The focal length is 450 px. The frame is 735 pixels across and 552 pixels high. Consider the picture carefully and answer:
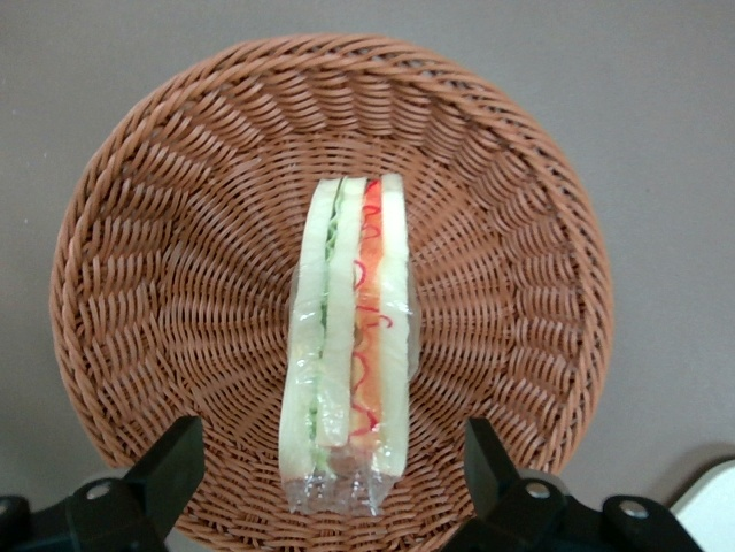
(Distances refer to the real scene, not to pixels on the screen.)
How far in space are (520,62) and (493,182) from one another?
8.0 cm

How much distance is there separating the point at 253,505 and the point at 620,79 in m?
0.338

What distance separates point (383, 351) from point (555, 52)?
0.207 m

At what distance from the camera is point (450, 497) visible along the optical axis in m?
0.266

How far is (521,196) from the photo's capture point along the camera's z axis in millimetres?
231

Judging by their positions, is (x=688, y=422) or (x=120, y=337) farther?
(x=688, y=422)

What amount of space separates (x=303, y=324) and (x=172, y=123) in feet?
0.410

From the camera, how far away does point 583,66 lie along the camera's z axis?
0.258 meters

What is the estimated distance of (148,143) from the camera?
0.727ft

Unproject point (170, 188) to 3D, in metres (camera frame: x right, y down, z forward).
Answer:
(-0.113, -0.053, 0.250)

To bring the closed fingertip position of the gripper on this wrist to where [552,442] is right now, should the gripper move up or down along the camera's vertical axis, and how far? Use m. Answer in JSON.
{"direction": "down", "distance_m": 0.032}

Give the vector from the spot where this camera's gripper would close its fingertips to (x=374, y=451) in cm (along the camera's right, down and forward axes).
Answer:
(1.4, 1.0, 0.0)

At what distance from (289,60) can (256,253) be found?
4.40 inches

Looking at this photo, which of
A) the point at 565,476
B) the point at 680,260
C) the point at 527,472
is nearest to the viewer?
the point at 527,472

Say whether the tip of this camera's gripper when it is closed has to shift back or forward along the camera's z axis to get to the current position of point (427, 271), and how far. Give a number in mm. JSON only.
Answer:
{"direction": "forward", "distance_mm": 101}

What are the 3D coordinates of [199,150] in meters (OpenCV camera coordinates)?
(-0.093, -0.072, 0.242)

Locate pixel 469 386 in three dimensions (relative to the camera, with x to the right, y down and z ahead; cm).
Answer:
(6.2, 6.6, 27.9)

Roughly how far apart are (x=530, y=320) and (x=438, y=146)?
0.113 metres

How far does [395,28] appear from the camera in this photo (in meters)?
0.257

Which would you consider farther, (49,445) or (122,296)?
(49,445)

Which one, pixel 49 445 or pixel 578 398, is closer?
pixel 578 398

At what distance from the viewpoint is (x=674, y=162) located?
267 millimetres

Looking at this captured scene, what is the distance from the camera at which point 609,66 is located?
25.8 centimetres

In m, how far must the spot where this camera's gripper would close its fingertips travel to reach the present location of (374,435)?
0.014

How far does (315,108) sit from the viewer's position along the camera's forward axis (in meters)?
0.239

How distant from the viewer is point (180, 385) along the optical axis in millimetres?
285

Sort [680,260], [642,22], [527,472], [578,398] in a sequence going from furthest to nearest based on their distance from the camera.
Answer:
[680,260], [642,22], [578,398], [527,472]
